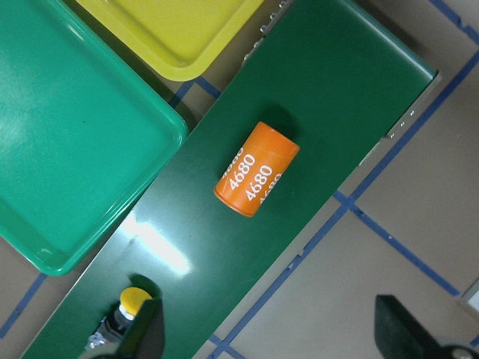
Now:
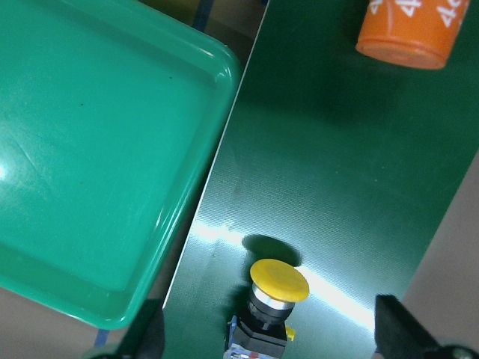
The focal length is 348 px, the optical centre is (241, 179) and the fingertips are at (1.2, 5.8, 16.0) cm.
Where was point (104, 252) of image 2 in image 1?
[63, 221]
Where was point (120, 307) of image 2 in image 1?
[60, 262]
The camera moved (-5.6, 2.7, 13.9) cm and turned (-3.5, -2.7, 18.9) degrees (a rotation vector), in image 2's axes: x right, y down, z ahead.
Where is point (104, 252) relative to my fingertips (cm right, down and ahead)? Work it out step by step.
In image 1: (63, 221)
Lens distortion: small
Corrected for the turn = (63, 221) rotated by (3.5, 2.7, -18.9) degrees = (103, 250)
Disparity in y = 250 - 252 = -2 px, too small to triangulate
Estimated depth ≈ 30.3 cm
Right of the camera = (x - centre x) * depth / focal length = (104 - 241) * 30.3 / 348 = -11.9 cm
Down from the camera = (y - centre y) * depth / focal length = (252 - 179) * 30.3 / 348 = 6.4 cm
From the fingertips = (right, down, depth) - fingertips = (-11.9, 6.4, 30.3) - (1.2, 5.8, 16.0) = (-13.1, 0.6, 14.3) cm
Is that point where the fingertips would close? no
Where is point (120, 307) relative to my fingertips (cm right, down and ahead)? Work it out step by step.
In image 1: (60, 262)
Lens distortion: small
Corrected for the turn = (60, 262) rotated by (3.5, 2.7, -18.9) degrees = (114, 288)
Disparity in y = 288 - 307 = -19 px
Pixels from centre = 288 - 179 = 109 px
Depth = (focal length * move down - pixels from centre * move ahead) / disparity = (348 * 2.7 - 109 * 13.9) / (-19) = (939.6 - 1515.1) / (-19) = -575.5 / (-19) = 30.3 cm
Right of the camera = (x - centre x) * depth / focal length = (120 - 241) * 30.3 / 348 = -10.5 cm
Down from the camera = (y - centre y) * depth / focal length = (307 - 179) * 30.3 / 348 = 11.1 cm
From the fingertips = (right, down, depth) - fingertips = (-10.5, 11.1, 30.3) - (1.2, 5.8, 16.0) = (-11.7, 5.3, 14.3) cm
Is that point where the fingertips would close? no
